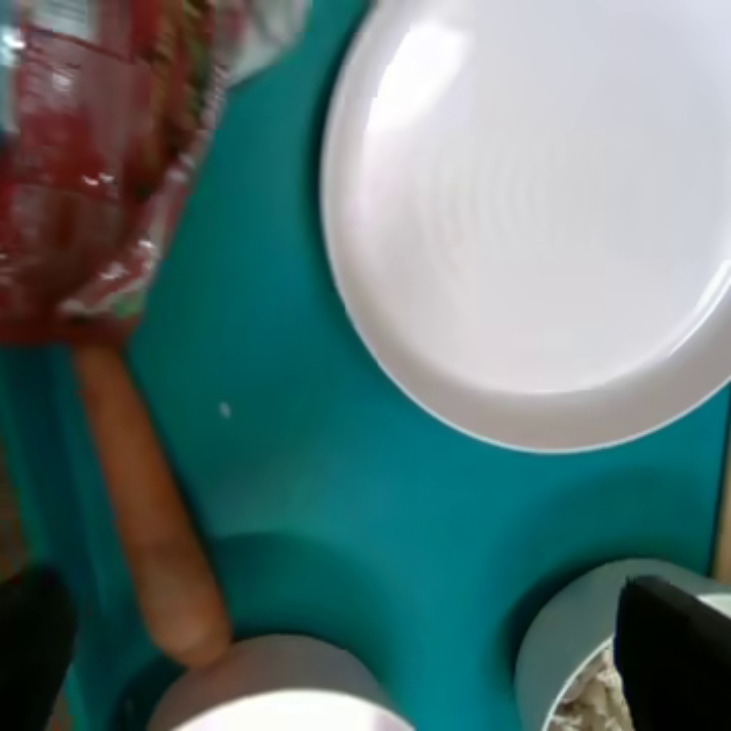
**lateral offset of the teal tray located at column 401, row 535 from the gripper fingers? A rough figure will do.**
Right by 0.02 metres.

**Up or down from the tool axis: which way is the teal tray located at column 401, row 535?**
Down.

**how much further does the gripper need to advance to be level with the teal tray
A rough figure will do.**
Roughly 0.14 metres.

